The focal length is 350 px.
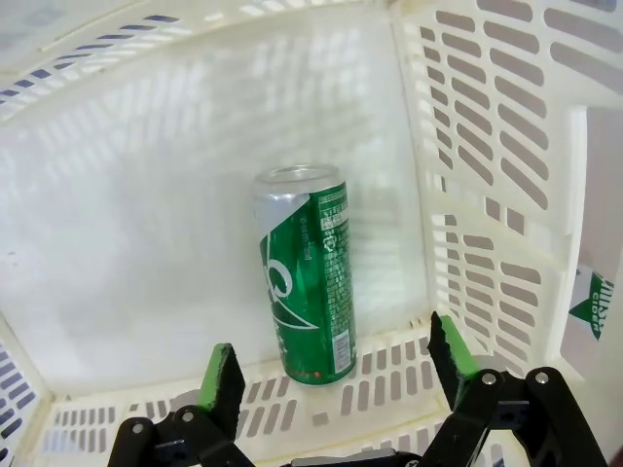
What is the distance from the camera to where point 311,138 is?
20.7cm

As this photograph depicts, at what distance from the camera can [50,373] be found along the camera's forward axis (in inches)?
9.54

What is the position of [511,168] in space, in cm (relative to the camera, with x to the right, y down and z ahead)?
(8.2, -3.5, 13.1)

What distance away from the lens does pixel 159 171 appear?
0.199m

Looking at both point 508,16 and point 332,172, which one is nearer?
point 508,16

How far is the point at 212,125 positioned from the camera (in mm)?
194

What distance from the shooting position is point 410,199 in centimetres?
23.3

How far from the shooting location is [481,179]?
0.159 metres

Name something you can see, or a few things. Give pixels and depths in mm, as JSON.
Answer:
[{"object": "shopping basket", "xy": [487, 146], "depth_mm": 144}]

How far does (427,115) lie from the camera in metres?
0.196

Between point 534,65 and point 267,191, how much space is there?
139 millimetres

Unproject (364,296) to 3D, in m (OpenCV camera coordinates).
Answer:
(0.034, 0.034, 0.257)

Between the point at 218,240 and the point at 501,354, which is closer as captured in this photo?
the point at 501,354

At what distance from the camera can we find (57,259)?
8.14 inches

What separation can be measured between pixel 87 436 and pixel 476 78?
35.0cm

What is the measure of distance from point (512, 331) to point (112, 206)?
248mm

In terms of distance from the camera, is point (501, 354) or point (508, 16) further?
point (501, 354)

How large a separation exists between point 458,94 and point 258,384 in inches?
9.11
